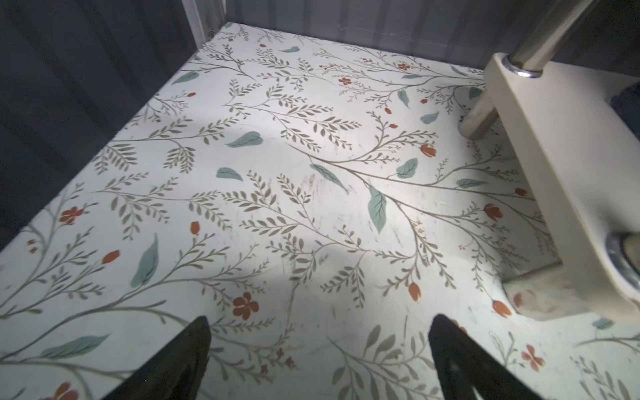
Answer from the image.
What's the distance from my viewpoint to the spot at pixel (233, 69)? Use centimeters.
Depth: 26.4 cm.
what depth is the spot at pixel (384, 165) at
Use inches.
The spot at pixel (384, 165) sits about 8.0 in away.
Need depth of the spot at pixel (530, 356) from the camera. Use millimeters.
That's 133 mm.
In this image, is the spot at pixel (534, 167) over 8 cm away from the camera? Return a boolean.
true
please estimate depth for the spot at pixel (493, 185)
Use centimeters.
Close to 20.1 cm.
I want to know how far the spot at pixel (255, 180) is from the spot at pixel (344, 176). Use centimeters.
About 7.4 cm.
